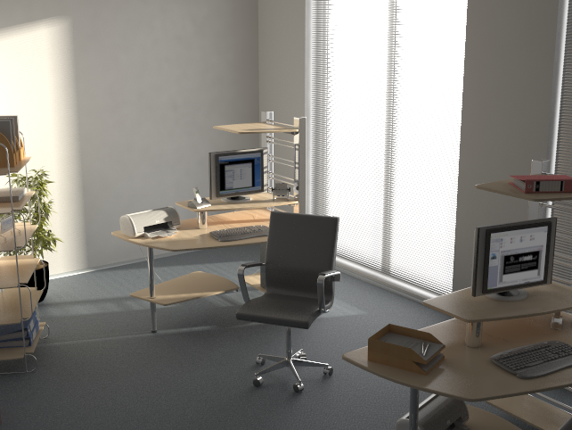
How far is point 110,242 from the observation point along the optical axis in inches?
299

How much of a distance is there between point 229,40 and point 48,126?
78.7 inches

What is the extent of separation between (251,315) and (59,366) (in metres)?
1.51

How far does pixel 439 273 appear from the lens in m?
6.52

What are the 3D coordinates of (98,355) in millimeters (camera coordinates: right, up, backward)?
(-1333, -999, -5670)

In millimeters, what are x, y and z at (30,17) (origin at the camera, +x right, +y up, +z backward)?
(-2158, 1670, -6751)

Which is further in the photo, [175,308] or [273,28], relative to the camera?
[273,28]

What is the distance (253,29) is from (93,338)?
3.66 metres

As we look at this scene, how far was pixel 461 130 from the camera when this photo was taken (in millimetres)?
6017

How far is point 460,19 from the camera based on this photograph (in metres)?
6.11

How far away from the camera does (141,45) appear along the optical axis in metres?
7.37

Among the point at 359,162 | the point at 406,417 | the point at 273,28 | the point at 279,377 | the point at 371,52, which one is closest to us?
the point at 406,417

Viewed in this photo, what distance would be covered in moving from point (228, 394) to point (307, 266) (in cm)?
98

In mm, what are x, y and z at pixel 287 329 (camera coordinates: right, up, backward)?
(10, -759, -5242)

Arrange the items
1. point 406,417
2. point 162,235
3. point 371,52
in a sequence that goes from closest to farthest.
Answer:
point 406,417 < point 162,235 < point 371,52

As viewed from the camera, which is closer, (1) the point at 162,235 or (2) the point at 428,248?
(1) the point at 162,235

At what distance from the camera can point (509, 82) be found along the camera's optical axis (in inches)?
220

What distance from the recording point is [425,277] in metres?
6.66

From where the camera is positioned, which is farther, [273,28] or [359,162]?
[273,28]

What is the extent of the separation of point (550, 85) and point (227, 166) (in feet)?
8.21

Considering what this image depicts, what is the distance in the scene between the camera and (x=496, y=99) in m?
5.70

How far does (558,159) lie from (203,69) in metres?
3.74

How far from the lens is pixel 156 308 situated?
259 inches
